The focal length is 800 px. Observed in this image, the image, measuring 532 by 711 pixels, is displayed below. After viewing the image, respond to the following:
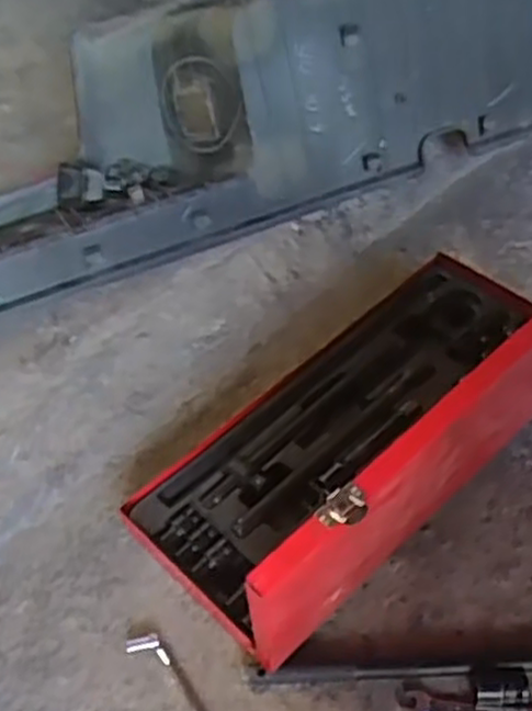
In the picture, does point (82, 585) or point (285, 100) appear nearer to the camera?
point (82, 585)

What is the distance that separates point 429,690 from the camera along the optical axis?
1.953ft

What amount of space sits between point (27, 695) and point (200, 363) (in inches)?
13.96

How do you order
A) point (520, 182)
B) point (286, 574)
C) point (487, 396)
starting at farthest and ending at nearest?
point (520, 182) → point (487, 396) → point (286, 574)

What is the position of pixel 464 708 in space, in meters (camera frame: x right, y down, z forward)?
(0.152, 0.270, 0.582)

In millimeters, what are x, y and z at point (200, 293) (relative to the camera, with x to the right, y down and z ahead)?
(-68, -63, 858)

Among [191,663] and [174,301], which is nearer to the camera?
[191,663]

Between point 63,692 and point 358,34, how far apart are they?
70.9 centimetres

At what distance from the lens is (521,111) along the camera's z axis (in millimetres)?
1037

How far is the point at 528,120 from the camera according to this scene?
41.15 inches

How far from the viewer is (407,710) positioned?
1.935 feet

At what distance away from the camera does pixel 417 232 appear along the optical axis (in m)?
0.95

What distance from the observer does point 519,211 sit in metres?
0.97

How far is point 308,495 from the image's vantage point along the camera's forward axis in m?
0.70

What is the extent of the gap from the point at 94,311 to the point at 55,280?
4.9 centimetres

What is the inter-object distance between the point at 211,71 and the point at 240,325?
0.26 metres

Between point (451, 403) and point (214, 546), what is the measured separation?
24.9 cm

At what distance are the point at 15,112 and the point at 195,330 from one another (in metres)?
0.40

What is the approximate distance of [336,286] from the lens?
0.88m

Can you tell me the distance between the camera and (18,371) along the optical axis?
31.32 inches

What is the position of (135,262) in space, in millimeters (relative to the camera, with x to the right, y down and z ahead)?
(-134, -94, 861)

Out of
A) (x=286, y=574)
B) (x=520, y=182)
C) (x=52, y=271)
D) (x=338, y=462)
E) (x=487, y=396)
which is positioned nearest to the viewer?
(x=286, y=574)

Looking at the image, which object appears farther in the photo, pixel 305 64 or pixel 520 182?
pixel 520 182
